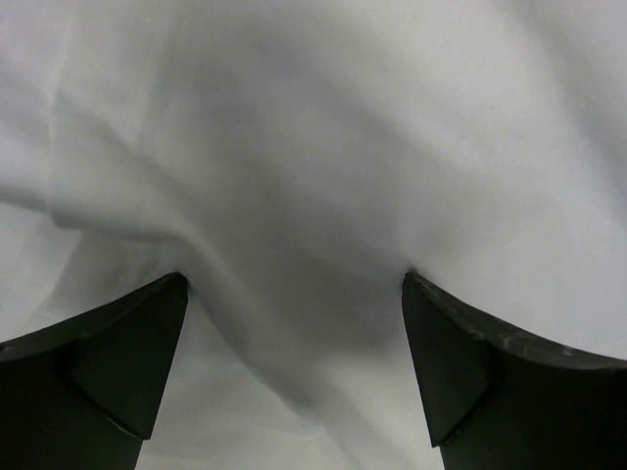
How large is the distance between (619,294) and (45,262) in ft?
0.725

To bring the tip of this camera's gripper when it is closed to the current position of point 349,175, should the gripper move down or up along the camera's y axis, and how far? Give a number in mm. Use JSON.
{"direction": "up", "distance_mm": 37}

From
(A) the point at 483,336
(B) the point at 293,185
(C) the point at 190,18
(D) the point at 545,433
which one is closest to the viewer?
(D) the point at 545,433

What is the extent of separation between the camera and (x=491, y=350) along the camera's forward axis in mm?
76

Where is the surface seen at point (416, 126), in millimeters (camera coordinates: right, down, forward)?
(34, -35, 118)

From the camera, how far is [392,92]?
114 mm

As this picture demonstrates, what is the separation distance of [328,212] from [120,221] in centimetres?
7.3

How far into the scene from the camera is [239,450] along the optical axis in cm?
19.9

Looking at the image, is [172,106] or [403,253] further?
[403,253]

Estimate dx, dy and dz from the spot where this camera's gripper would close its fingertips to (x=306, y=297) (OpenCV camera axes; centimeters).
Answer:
(0.5, 0.6, 0.1)

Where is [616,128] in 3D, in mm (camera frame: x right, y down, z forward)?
(96, -34, 118)

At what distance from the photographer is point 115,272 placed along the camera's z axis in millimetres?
146

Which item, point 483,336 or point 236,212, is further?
point 236,212

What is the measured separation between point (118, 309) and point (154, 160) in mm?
49

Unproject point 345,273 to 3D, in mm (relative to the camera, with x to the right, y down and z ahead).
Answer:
(15, 13, 145)

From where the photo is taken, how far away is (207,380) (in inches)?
6.83

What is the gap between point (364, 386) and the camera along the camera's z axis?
0.174 metres

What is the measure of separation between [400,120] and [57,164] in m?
0.112

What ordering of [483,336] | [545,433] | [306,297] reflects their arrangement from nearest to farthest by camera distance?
[545,433] → [483,336] → [306,297]

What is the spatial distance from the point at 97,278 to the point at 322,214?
9.0 cm

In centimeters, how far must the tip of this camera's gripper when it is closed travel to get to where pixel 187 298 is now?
4.2

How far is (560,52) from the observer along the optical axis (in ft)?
0.354

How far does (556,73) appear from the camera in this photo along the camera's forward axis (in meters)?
0.111

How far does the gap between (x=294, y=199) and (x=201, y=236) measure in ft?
0.120

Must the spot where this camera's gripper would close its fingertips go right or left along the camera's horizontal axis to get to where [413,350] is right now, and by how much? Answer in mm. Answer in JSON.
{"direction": "right", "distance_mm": 42}

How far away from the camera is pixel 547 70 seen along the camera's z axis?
110 mm

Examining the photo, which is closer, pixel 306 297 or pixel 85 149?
pixel 85 149
